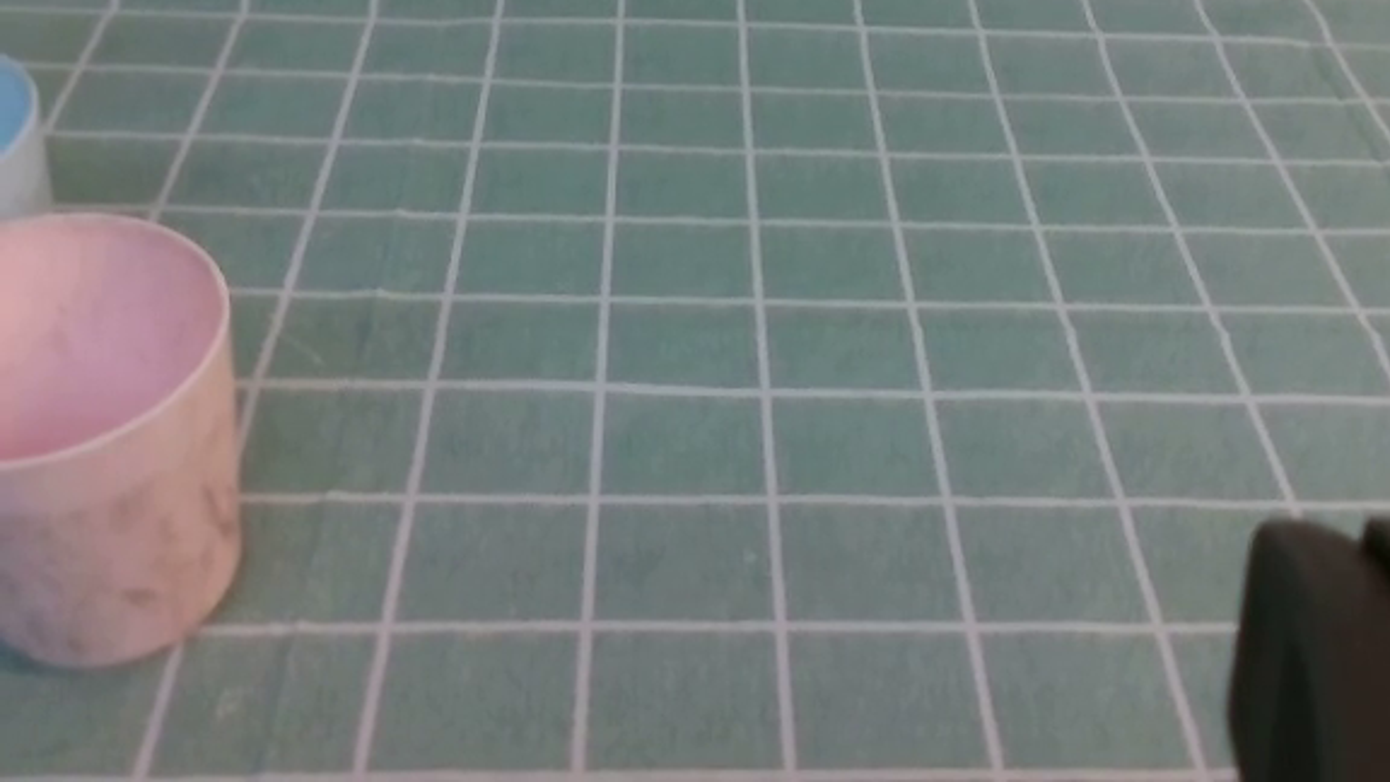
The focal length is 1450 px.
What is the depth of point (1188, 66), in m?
0.534
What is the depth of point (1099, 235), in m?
0.457
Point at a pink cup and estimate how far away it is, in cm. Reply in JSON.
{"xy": [121, 505], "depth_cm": 28.2}
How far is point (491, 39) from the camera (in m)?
0.512
